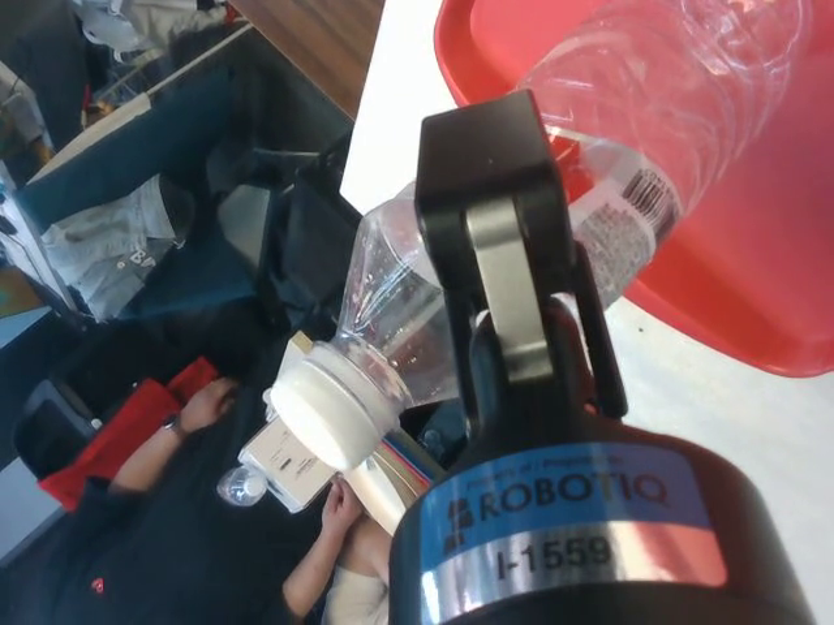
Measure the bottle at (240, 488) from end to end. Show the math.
True size ≈ 7.9 cm
Edge pixels: (227, 502), (258, 471)
Size in the image = √((258 - 227)² + (502 - 471)²) = 44 px
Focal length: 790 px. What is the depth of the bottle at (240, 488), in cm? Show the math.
Depth = focal length × true size / size in the image = 790 × 7.9 / 44 = 141.8 cm
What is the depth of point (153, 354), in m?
2.365
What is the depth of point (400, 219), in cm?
21.1
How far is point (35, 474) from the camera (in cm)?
217.1
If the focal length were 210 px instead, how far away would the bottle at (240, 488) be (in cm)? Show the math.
Depth = focal length × true size / size in the image = 210 × 7.9 / 44 = 37.7 cm
